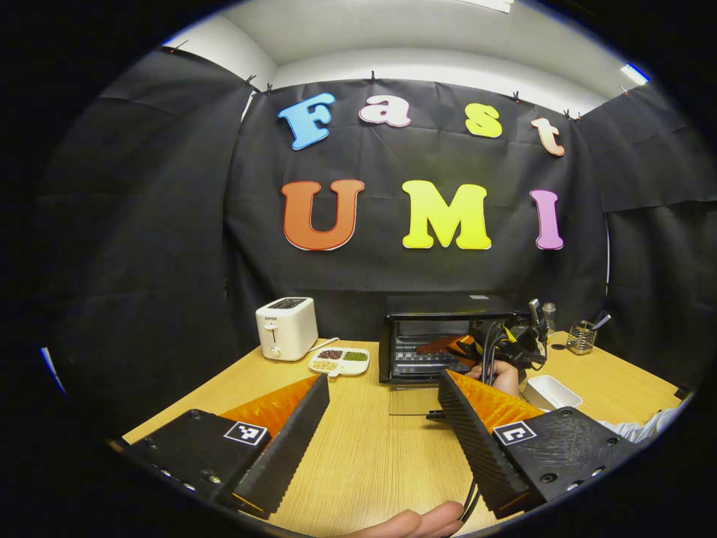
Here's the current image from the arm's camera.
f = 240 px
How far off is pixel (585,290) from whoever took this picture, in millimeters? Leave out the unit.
671
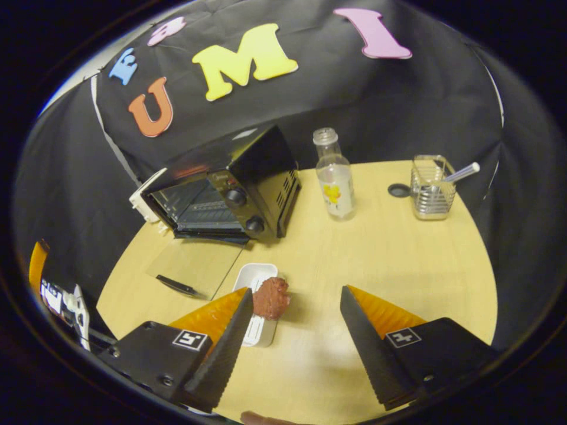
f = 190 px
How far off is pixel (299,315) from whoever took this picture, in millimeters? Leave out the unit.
250
